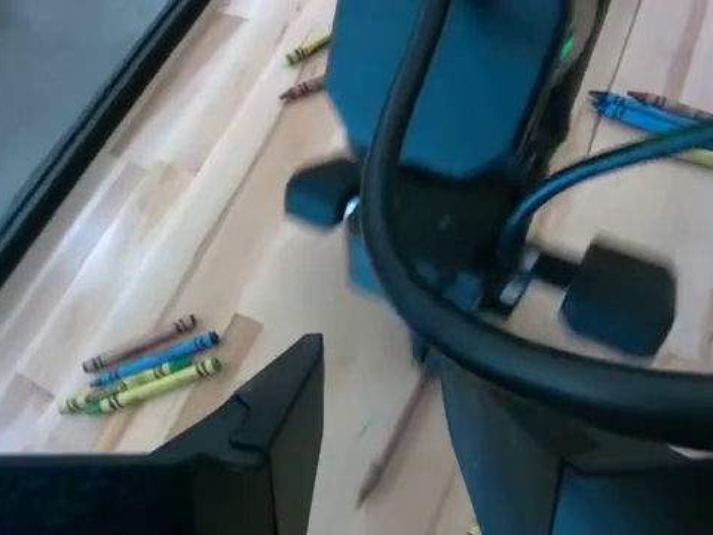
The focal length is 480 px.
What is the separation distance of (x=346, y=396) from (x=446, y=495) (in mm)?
78

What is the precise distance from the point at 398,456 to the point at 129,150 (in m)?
0.319

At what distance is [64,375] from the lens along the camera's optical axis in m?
0.323

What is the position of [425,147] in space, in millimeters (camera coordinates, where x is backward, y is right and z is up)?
(-139, 20, 34)

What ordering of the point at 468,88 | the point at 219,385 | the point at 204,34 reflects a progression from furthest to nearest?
the point at 204,34
the point at 219,385
the point at 468,88

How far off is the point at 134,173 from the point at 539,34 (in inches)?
13.77

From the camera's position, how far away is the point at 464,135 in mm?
133

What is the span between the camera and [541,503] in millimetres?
65

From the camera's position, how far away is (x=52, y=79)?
5.616ft

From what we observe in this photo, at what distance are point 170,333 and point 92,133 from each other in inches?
7.52

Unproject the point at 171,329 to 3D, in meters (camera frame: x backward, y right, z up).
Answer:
(-0.321, -0.125, -0.042)

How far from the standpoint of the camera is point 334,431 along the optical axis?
284 millimetres

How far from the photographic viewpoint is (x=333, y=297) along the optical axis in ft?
1.041

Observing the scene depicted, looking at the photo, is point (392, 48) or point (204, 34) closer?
point (392, 48)

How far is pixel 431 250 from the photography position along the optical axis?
6.90 inches

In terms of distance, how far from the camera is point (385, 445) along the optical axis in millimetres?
277

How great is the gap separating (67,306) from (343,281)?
20.6cm

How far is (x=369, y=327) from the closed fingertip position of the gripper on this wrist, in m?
0.197

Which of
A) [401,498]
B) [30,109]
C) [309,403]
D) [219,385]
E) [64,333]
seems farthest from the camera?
[30,109]

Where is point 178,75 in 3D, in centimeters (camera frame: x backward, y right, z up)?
(-42.0, -15.7, 17.0)

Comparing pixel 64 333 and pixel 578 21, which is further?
pixel 64 333

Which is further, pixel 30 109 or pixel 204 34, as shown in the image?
pixel 30 109

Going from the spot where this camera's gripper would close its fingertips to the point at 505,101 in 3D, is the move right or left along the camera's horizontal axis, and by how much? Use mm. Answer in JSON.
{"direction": "right", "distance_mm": 32}

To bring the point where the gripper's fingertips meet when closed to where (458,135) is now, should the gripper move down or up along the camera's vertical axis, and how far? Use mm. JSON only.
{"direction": "up", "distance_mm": 56}

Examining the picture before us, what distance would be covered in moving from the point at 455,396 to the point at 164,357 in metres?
0.262

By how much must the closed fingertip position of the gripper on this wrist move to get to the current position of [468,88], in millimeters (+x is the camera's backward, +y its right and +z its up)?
(-18, 23, 67)

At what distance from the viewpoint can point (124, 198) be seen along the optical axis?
0.375 m
